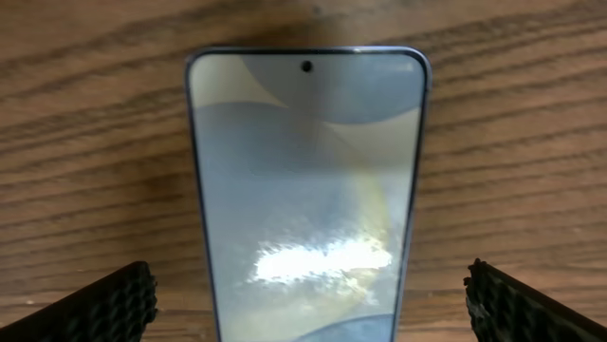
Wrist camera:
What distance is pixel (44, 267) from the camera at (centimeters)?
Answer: 12.5 centimeters.
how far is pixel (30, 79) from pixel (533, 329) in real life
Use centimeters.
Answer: Straight line: 15.6 centimeters.
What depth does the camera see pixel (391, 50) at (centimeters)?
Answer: 9.9 centimeters from the camera.
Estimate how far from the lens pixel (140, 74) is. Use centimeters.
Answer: 10.1 centimeters.
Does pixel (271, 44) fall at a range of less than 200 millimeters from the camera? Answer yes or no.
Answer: yes
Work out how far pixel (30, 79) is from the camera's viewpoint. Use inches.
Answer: That's 4.0 inches.
